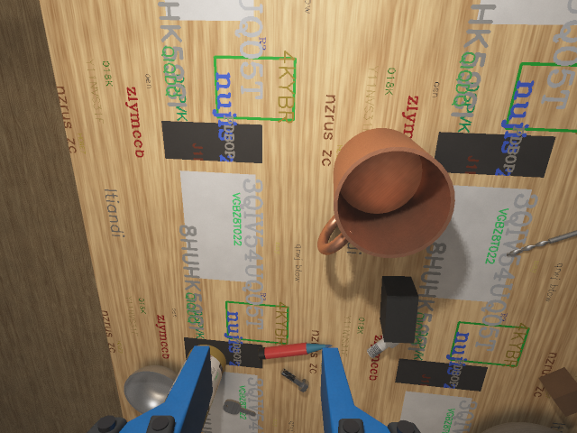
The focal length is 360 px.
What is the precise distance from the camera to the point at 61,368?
1503mm

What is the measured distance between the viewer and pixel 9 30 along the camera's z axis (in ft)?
3.364

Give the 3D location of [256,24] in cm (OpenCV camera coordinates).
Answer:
(-2.9, -17.1, 32.3)

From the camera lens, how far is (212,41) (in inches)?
13.09

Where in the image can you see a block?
(398, 308)

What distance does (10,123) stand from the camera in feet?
3.702

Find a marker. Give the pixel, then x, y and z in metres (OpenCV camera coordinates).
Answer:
[288,350], at (0.001, 0.162, 0.438)

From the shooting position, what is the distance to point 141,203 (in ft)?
1.318

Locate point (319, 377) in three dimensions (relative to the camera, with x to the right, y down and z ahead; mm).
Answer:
(40, 207, 465)

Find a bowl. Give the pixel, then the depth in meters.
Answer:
(149, 387), 0.498 meters

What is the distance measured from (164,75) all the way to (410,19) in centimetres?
22.9

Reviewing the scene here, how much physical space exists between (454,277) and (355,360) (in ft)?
0.521

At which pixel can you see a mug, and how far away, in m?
(388,197), 0.363 m

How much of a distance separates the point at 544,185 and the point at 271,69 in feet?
0.923

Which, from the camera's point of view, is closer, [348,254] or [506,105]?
[506,105]

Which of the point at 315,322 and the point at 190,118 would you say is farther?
the point at 315,322

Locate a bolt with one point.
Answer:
(380,347)

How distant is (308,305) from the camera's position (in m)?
0.426

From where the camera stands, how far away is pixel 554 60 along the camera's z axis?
1.010 feet

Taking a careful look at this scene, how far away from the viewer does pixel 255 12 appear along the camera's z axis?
32.0 centimetres

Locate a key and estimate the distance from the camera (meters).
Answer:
[235, 408], 0.498 meters

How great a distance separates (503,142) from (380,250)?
16.4 cm

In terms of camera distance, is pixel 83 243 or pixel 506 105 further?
pixel 83 243
